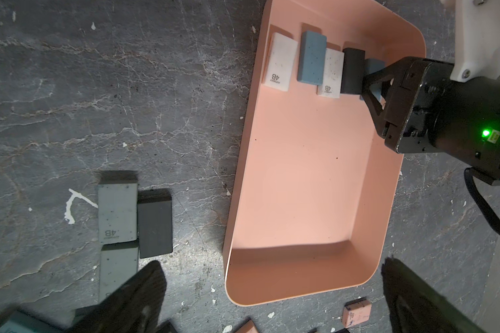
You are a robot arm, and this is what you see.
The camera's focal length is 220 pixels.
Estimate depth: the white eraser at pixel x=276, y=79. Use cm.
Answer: 20.5 centimeters.
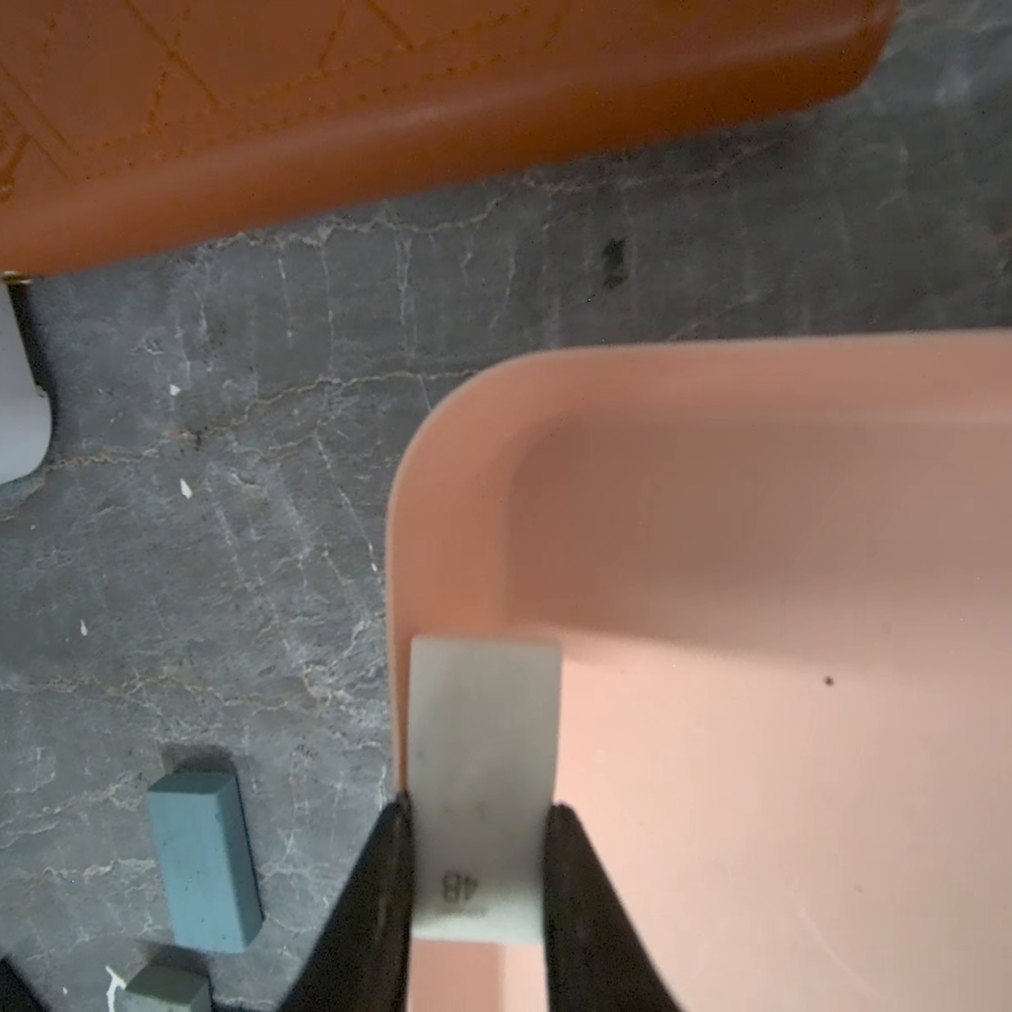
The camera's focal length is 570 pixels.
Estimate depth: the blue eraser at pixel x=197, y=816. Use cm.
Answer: 15.6 centimeters.
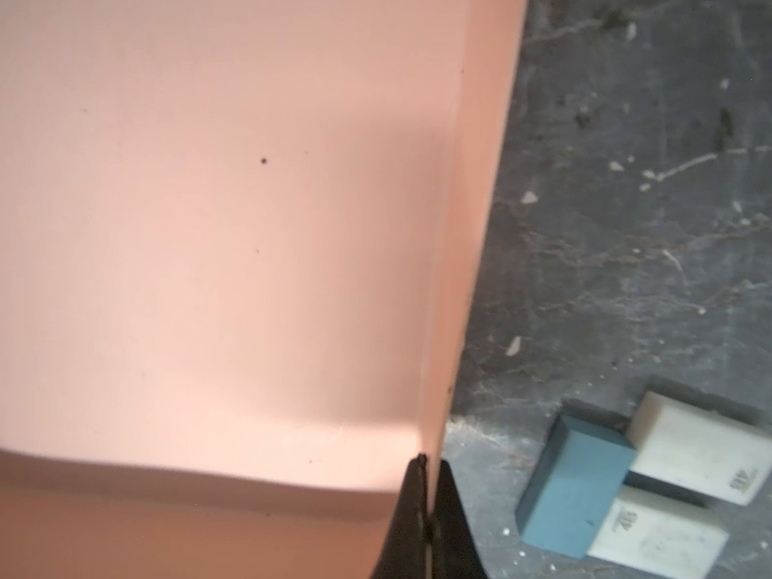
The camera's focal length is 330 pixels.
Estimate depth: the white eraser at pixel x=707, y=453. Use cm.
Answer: 11.0 centimeters.
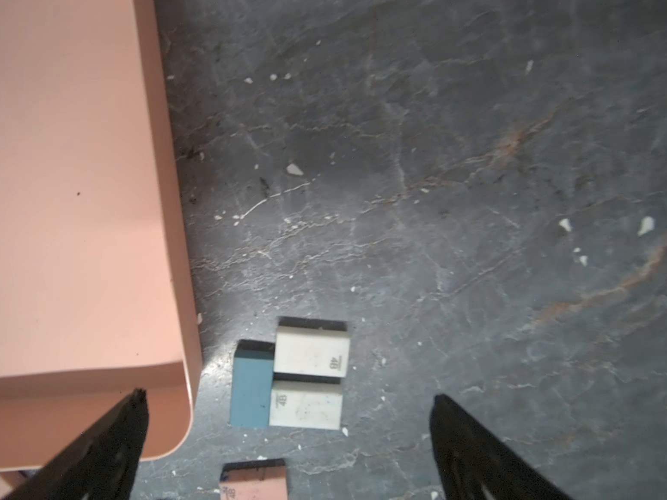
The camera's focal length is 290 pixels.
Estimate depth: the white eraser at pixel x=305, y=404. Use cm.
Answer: 18.2 centimeters.
